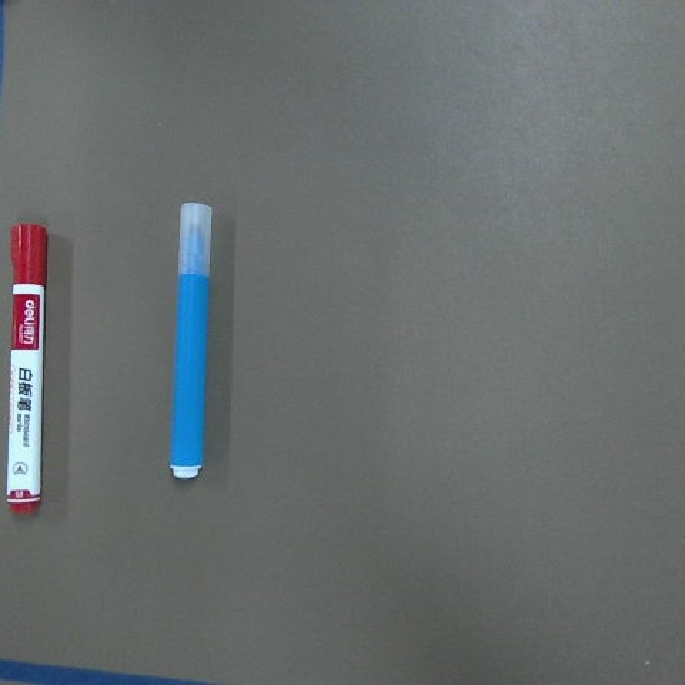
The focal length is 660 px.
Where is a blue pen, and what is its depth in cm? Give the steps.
Location: (190, 343)
Opposite edges: (186, 479), (196, 203)
Apparent size = sqrt((196 - 186)^2 + (479 - 203)^2) = 276 px
Physical size: about 13.4 cm
Distance from the camera = focal length * physical size / apparent size = 660 * 13.4 / 276 = 32.0 cm
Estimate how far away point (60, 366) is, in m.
0.340
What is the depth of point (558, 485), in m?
0.303
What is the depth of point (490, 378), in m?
0.310
